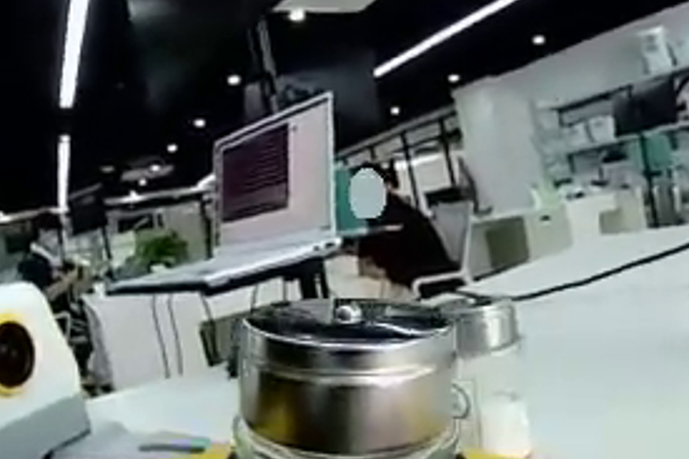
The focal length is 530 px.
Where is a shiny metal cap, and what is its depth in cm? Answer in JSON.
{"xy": [341, 379], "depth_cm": 8.6}
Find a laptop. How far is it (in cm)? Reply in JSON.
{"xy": [269, 166], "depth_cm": 93.8}
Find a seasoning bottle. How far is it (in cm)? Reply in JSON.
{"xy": [341, 430], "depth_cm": 8.6}
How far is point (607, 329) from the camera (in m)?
0.44
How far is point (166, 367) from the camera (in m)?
1.99
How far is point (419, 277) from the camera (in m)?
2.50
